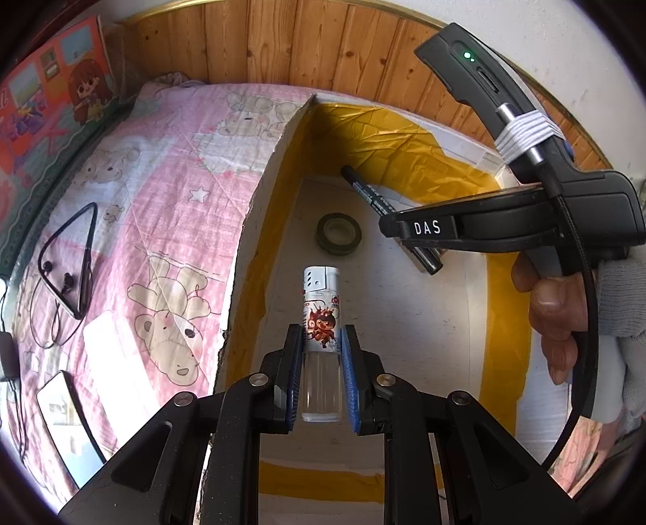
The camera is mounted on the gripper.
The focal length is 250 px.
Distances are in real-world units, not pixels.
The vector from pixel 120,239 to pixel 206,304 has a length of 5.7 inches.
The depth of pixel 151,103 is 13.2 inches.
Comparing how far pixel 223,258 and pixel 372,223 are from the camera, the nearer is pixel 223,258.
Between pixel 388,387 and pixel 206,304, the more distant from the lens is pixel 206,304.
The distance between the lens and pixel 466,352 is 8.7 inches.
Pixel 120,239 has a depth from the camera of 8.7 inches.
